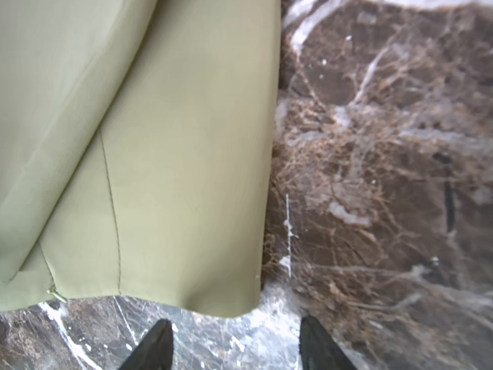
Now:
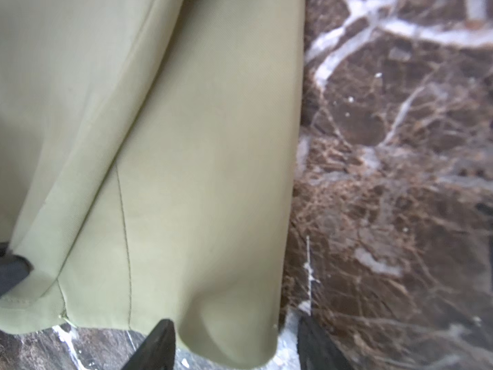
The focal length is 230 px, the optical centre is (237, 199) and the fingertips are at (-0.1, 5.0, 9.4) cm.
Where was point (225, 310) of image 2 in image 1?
[211, 270]
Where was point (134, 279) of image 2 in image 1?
[122, 246]
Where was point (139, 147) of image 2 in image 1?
[124, 114]
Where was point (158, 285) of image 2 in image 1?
[146, 251]
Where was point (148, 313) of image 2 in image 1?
[138, 277]
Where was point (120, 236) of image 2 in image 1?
[107, 205]
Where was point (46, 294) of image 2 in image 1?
[29, 270]
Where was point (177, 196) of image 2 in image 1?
[163, 161]
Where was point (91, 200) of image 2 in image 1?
[74, 169]
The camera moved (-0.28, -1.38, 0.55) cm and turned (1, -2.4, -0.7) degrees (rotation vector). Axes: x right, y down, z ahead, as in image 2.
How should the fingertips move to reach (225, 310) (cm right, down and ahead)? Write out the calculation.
Match in image 1: (211, 270)
Lens distortion: small
With the camera's turn undone = (211, 270) rotated by (-1, 2.4, 0.7) degrees = (220, 274)
Disparity in y = 274 − 310 = -36 px
Pixels from centre = 274 − 199 = 75 px
Depth = (focal length × move down − pixels from centre × move ahead) ÷ disparity = (230 × (-1.38) − 75 × 0.55) ÷ (-36) = (-317.4 − 41.25) ÷ (-36) = -358.65 ÷ (-36) = 10.0 cm
Right of the camera ≈ -0.5 cm
Down from the camera ≈ 4.5 cm
From the fingertips = (right, down, depth) − fingertips = (-0.5, 4.5, 10.0) − (-0.1, 5.0, 9.4) = (-0.4, -0.5, 0.6) cm
If I closed now, would that point be between the fingertips? maybe
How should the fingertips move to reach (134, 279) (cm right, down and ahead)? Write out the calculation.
Match in image 1: (122, 246)
Lens distortion: small
With the camera's turn undone = (122, 246) rotated by (-1, 2.4, 0.7) degrees = (133, 248)
Disparity in y = 248 − 279 = -31 px
Pixels from centre = 248 − 199 = 49 px
Depth = (focal length × move down − pixels from centre × move ahead) ÷ disparity = (230 × (-1.38) − 49 × 0.55) ÷ (-31) = (-317.4 − 26.95) ÷ (-31) = -344.35 ÷ (-31) = 11.1 cm
Right of the camera ≈ -5.0 cm
Down from the camera ≈ 3.6 cm
From the fingertips = (right, down, depth) − fingertips = (-5.0, 3.6, 11.1) − (-0.1, 5.0, 9.4) = (-4.9, -1.4, 1.7) cm
If I closed now, would that point be between the fingertips? no
